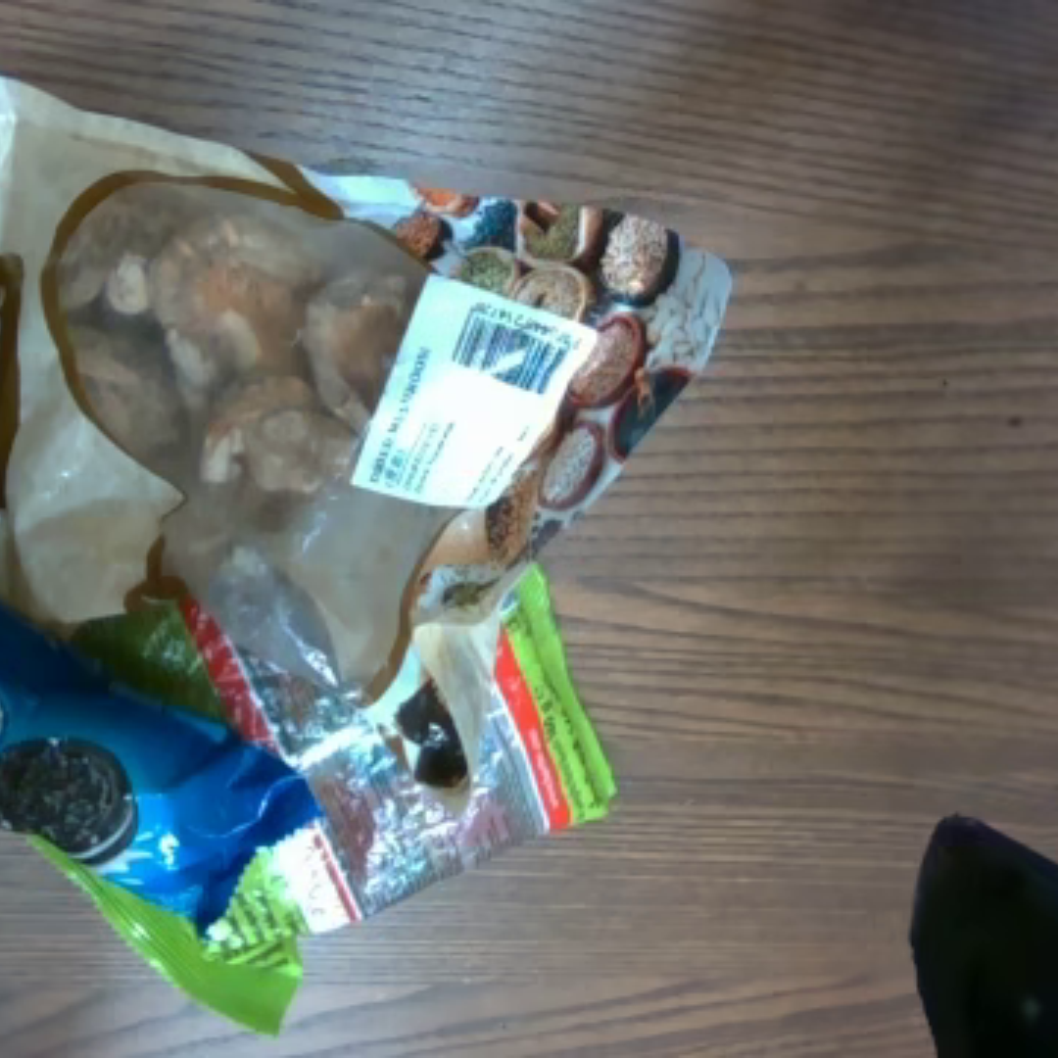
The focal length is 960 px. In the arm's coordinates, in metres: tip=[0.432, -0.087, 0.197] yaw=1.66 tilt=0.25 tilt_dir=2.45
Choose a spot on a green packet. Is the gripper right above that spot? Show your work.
Green packet: pixel (401, 836)
Going straight down, the gripper lands at: (304, 540)
Gap right in the picture: about 0.031 m
Gap up in the picture: about -0.110 m
Picture right, in the arm's axes = (cos(yaw), sin(yaw)) = (cos(1.66), sin(1.66)) = (-0.089, 0.996)
Picture up, in the arm's axes = (-sin(yaw), cos(yaw)) = (-0.996, -0.089)
Move = gap right * picture right + gap up * picture up = 0.031 * (-0.089, 0.996) + (-0.110) * (-0.996, -0.089) = (0.107, 0.041) m
Goal = tip + move = (0.432, -0.087) + (0.107, 0.041) = (0.539, -0.046) m
Length of the move = sqrt(0.107^2 + 0.041^2) = 0.115 m
Lined up (within 0.02 m)? 0.115 >= 0.02, so no
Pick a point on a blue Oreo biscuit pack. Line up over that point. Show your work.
Blue Oreo biscuit pack: pixel (80, 765)
Going straight down, the gripper lands at: (304, 540)
Gap right in the picture: about -0.053 m
Gap up in the picture: about -0.058 m
Picture right, in the arm's axes = (cos(yaw), sin(yaw)) = (cos(1.66), sin(1.66)) = (-0.089, 0.996)
Picture up, in the arm's axes = (-sin(yaw), cos(yaw)) = (-0.996, -0.089)
Move = gap right * picture right + gap up * picture up = -0.053 * (-0.089, 0.996) + (-0.058) * (-0.996, -0.089) = (0.062, -0.048) m
Goal = tip + move = (0.432, -0.087) + (0.062, -0.048) = (0.494, -0.135) m
Length of the move = sqrt(0.062^2 + (-0.048)^2) = 0.078 m
Lined up before moving (within 0.02 m)? 0.078 >= 0.02, so no
